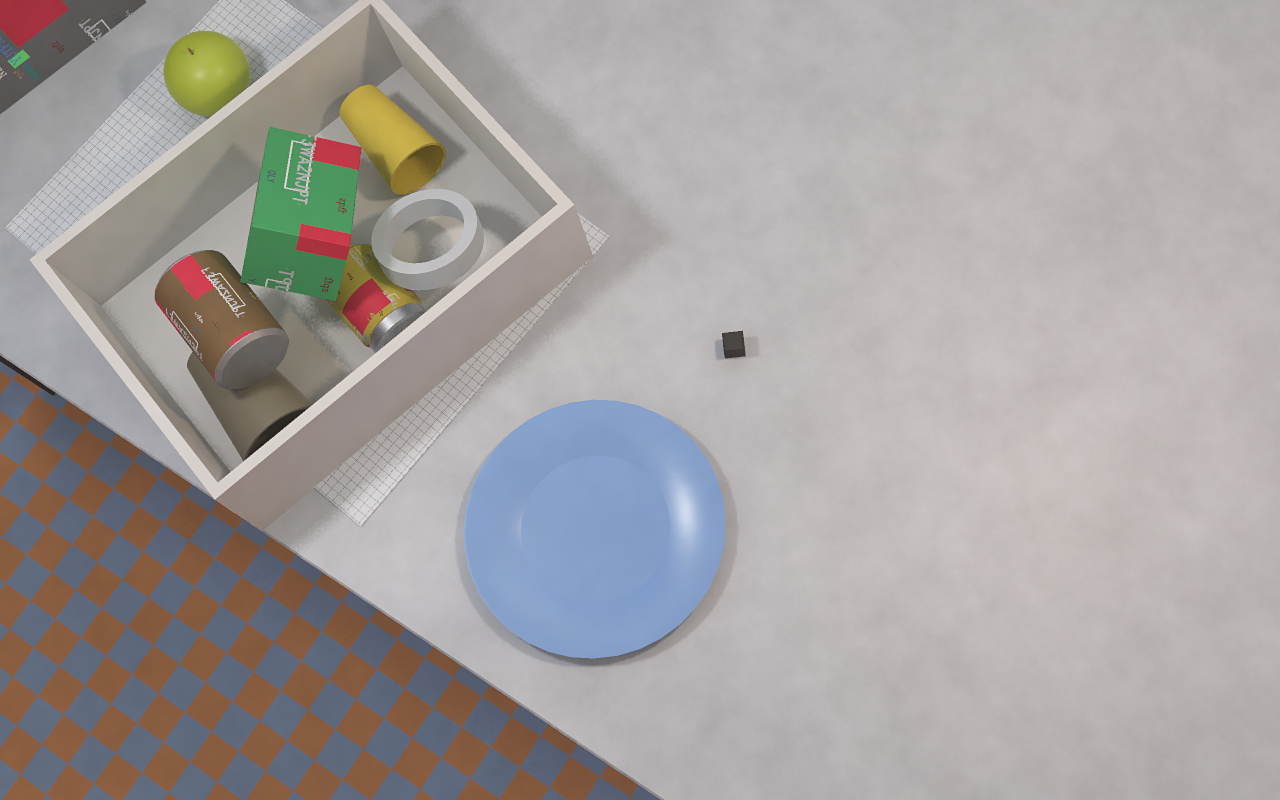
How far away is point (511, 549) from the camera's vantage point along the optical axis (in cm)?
142.5

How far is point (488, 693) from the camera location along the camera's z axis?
211.2 centimetres

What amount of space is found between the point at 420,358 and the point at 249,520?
21.3 cm

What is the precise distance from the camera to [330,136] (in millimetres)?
1578

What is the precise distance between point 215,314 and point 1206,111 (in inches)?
36.34

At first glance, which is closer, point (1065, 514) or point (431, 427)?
point (1065, 514)

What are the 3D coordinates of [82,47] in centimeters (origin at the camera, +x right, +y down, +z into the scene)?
(-57.5, -36.4, 163.9)

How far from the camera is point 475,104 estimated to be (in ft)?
4.716

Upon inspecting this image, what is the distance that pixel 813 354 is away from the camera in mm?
1456

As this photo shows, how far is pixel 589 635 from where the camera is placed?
1.389 meters

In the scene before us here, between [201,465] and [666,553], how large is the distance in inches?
16.15

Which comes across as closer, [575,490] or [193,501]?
[575,490]

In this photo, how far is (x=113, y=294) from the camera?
1.550 meters

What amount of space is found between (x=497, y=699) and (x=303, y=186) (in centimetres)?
92.1

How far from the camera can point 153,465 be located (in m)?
2.264

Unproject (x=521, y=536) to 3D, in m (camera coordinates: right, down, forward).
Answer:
(-0.107, 0.123, 1.431)

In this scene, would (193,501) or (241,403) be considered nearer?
(241,403)
